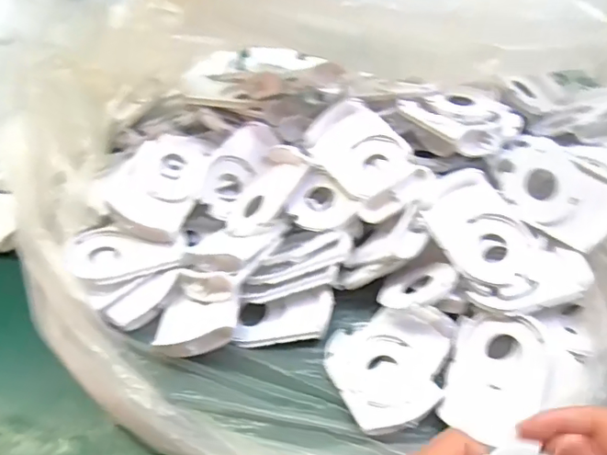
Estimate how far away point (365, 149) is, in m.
0.400
